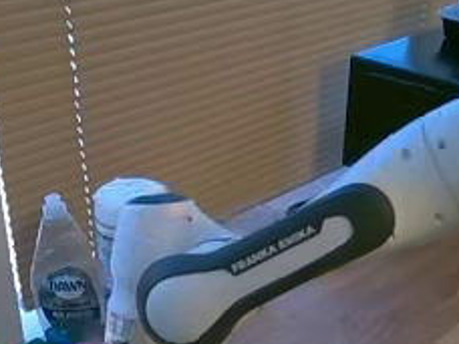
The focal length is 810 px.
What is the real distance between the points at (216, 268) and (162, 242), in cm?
12.1
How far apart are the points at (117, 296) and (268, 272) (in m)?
0.214
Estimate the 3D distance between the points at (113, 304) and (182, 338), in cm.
15.0
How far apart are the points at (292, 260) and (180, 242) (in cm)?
16.7
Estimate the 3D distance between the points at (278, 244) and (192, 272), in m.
0.085
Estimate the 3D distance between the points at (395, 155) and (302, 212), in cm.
9.8
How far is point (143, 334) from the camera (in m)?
0.872
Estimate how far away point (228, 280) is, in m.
0.741
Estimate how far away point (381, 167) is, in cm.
72.1
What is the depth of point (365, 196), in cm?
70.6
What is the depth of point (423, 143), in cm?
71.6
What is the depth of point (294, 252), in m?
0.724
